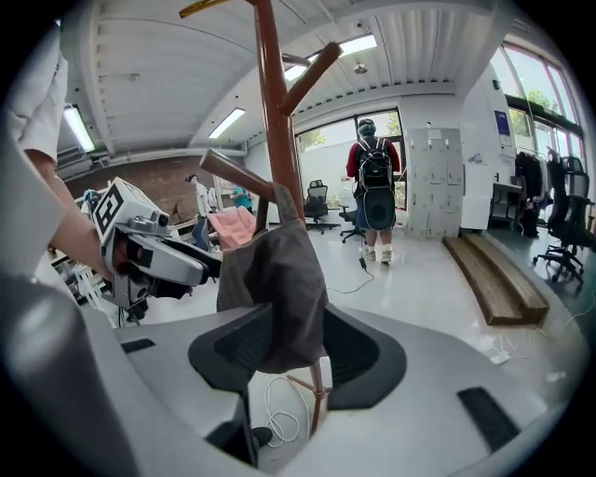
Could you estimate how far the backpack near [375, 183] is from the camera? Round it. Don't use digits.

one hundred thirty-two centimetres

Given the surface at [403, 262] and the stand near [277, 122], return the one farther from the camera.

the surface at [403, 262]

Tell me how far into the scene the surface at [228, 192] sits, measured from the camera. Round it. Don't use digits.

four hundred eighteen centimetres

